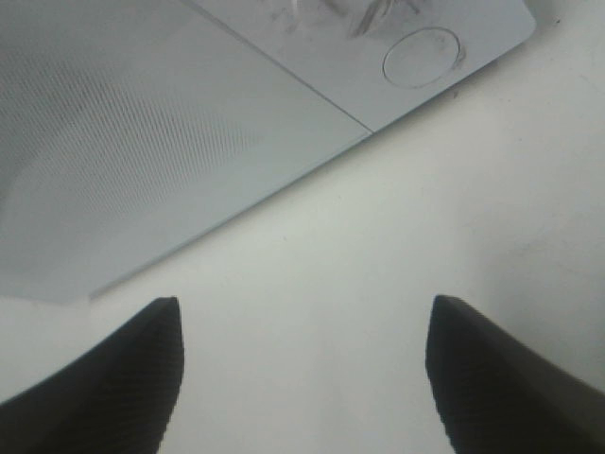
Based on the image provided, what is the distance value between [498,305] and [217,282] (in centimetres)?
20.1

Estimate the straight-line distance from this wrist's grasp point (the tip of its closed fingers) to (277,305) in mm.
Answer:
181

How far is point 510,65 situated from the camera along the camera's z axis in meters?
0.242

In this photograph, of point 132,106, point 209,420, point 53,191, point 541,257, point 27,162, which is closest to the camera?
point 541,257

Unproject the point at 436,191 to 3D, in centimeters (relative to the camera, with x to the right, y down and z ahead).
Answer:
(7.0, -0.9, 24.8)

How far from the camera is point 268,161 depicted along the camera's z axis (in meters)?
0.278

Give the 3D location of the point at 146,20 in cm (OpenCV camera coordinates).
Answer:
(-6.1, -7.4, 18.7)

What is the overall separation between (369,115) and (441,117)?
41 mm

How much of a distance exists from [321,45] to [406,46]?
3.9cm

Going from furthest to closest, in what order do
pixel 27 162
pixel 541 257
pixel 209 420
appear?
1. pixel 209 420
2. pixel 27 162
3. pixel 541 257

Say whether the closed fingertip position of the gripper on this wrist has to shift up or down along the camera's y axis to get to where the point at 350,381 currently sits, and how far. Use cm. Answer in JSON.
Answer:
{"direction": "down", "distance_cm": 5.9}

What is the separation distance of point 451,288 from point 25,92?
0.700 feet

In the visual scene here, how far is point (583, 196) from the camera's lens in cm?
20.0

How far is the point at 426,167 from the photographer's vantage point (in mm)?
257

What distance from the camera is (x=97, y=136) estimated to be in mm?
241

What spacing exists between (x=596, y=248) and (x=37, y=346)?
0.530 metres

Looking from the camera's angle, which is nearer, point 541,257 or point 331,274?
point 541,257

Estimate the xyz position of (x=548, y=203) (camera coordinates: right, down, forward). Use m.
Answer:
(0.108, -0.002, 0.209)

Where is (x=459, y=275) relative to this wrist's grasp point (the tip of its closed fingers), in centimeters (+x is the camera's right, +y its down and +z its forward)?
(7.5, 0.1, 10.5)

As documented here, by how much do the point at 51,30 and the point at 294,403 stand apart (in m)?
0.217

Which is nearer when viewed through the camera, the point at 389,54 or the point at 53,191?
the point at 389,54

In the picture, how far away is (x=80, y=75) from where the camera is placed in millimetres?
207

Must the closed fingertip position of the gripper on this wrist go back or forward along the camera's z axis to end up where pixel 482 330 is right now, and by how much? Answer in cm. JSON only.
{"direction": "back", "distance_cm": 2.3}

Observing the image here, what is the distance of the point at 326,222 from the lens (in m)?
0.293

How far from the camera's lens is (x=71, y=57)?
0.649 ft

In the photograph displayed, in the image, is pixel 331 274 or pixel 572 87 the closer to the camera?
pixel 572 87

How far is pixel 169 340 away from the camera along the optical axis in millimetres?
111
